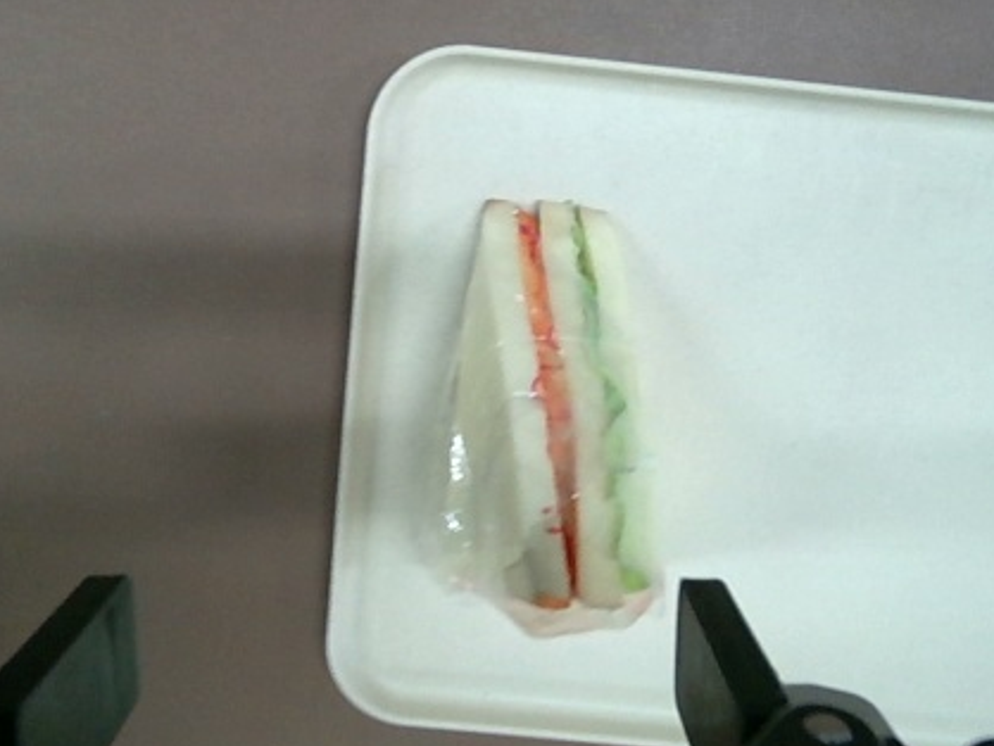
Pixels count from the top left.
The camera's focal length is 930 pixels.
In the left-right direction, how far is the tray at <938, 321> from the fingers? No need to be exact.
Right 19 cm

